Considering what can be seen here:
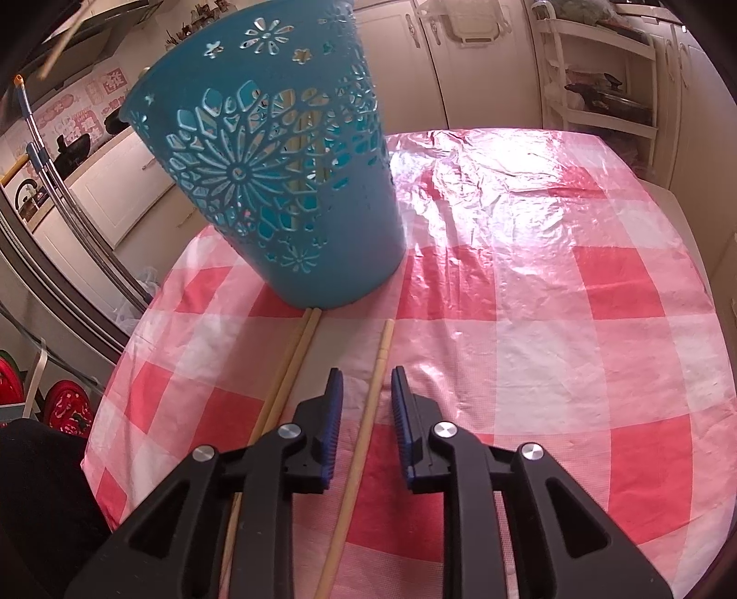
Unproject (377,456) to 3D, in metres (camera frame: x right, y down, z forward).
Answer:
(0.004, 0.064, 0.111)

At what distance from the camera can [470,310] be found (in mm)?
141

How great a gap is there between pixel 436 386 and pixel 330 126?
0.12m

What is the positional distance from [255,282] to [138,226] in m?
1.09

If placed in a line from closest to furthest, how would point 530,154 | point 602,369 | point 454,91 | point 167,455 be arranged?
point 602,369 < point 167,455 < point 530,154 < point 454,91

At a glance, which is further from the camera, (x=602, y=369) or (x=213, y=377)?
(x=213, y=377)

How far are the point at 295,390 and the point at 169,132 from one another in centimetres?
13.7

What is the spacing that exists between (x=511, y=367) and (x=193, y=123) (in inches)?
6.50

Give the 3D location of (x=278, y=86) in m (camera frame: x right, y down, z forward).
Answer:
(-0.031, -0.077, 0.072)

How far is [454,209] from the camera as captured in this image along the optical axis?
7.68 inches

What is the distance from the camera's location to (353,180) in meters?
0.12

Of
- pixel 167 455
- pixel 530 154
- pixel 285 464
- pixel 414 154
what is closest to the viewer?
pixel 285 464

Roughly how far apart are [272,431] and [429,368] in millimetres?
78

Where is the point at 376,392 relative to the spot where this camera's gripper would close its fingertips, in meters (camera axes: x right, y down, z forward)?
(0.003, 0.003, 0.001)

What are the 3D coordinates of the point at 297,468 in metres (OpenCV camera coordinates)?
(-0.020, 0.044, 0.068)

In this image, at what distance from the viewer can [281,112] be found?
80mm

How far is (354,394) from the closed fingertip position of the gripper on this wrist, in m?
0.01

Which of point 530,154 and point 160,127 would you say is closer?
point 160,127

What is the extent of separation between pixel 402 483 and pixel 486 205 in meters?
0.19

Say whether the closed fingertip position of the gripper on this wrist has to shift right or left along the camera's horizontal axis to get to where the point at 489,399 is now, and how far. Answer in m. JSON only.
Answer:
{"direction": "right", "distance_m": 0.052}

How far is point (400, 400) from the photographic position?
0.10 meters

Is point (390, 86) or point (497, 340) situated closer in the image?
point (497, 340)

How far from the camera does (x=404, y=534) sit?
85mm

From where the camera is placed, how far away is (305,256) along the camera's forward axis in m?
0.14

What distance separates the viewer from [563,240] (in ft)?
0.48

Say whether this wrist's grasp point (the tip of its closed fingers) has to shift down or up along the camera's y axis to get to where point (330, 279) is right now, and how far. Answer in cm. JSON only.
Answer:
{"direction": "up", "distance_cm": 5.2}

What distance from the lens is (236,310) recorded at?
0.657 ft
